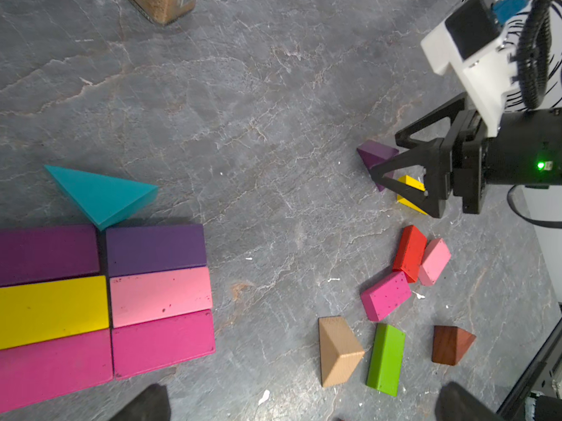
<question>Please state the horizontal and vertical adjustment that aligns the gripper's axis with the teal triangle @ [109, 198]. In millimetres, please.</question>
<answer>114 millimetres left, 30 millimetres up</answer>
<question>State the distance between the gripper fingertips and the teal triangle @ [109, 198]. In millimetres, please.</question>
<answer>154 millimetres</answer>
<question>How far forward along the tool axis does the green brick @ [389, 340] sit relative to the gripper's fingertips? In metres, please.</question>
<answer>0.150 metres</answer>
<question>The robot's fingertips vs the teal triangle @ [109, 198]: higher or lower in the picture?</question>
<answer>lower</answer>
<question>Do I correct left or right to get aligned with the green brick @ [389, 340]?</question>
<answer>right</answer>
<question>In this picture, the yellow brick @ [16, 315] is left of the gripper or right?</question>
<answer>left</answer>
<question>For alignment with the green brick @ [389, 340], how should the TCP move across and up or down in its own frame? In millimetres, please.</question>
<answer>90 millimetres right, 132 millimetres down</answer>
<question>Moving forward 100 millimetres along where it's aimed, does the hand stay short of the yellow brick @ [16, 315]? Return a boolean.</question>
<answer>false</answer>
